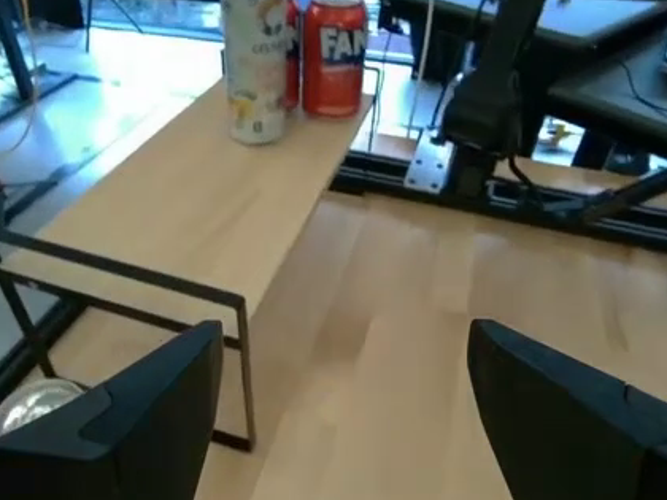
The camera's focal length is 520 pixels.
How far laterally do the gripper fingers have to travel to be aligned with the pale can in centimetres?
4.7cm left

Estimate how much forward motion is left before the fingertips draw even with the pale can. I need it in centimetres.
about 39.6cm

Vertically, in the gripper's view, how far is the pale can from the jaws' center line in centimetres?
6.6cm up

